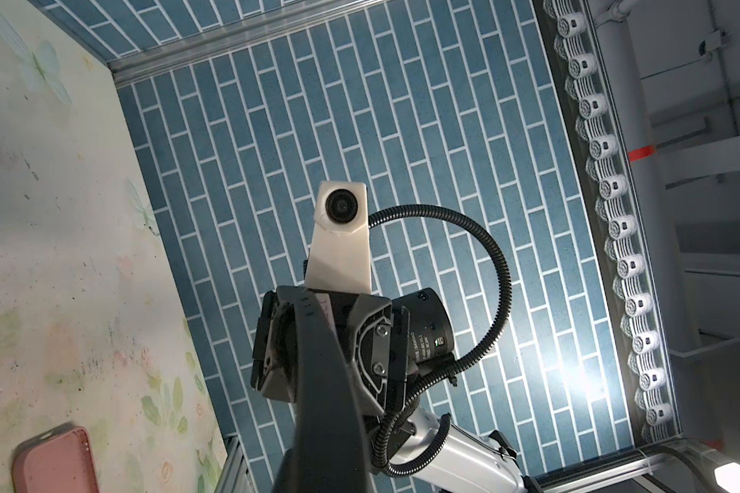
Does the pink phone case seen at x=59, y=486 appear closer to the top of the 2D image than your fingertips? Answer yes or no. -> No.
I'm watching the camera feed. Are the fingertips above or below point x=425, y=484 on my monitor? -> In the frame, the fingertips are above point x=425, y=484.
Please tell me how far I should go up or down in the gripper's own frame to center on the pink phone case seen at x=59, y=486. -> The up/down move of the end effector in its own frame that lines it up with the pink phone case seen at x=59, y=486 is 210 millimeters down.
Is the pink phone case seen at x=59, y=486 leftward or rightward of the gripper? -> Relative to the gripper, the pink phone case seen at x=59, y=486 is on the left.
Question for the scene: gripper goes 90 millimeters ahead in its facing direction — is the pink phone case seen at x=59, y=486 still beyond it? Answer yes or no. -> yes
